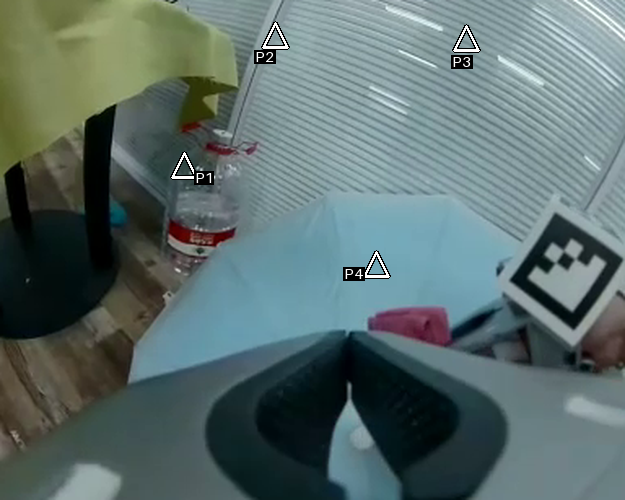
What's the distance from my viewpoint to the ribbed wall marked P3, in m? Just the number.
0.417
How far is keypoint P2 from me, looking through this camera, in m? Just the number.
0.615
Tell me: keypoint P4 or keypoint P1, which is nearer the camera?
keypoint P4
